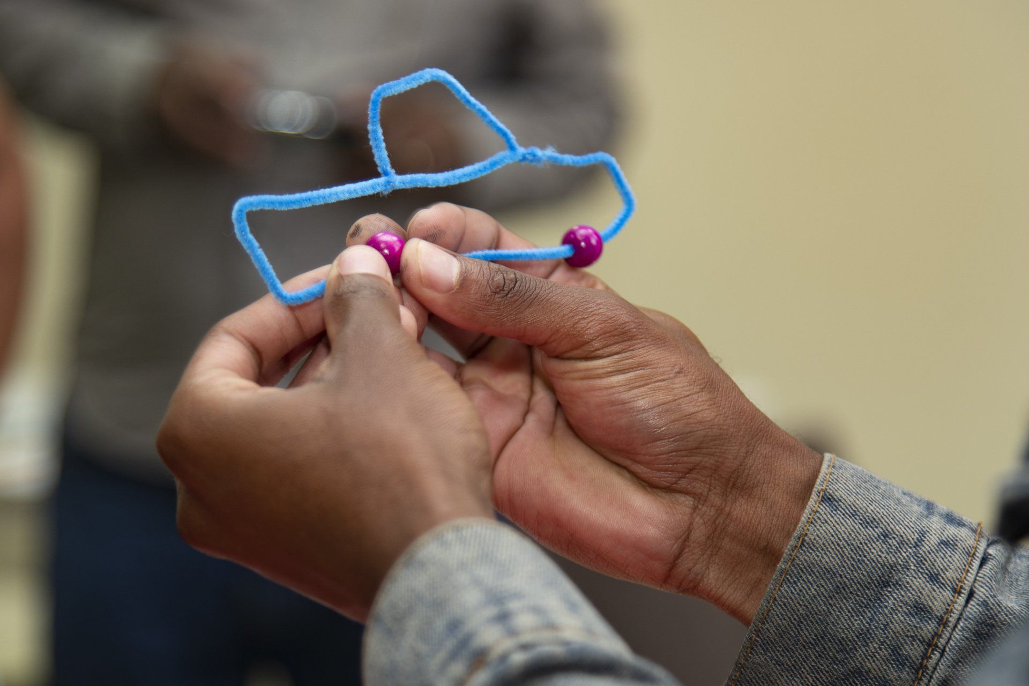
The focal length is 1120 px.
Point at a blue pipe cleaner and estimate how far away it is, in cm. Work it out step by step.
Location: (424, 180)
Opposite edges: (232, 217), (609, 155)
Apparent size = sqrt((609 - 232)^2 + (217 - 155)^2) = 382 px
Real size: about 10.4 cm
Depth = focal length * real size / apparent size = 1120 * 10.4 / 382 = 30.5 cm
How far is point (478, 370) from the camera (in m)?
0.342
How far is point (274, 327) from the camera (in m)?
0.306
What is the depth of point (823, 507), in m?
0.299
